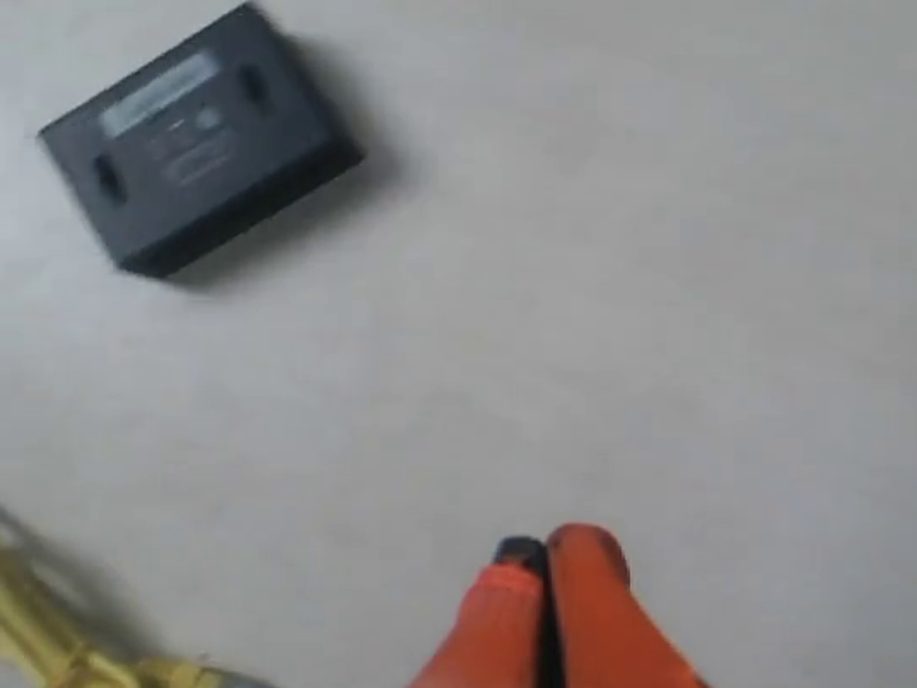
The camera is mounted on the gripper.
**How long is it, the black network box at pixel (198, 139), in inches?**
close to 3.2in

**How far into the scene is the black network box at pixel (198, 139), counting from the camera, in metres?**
0.257m from the camera.

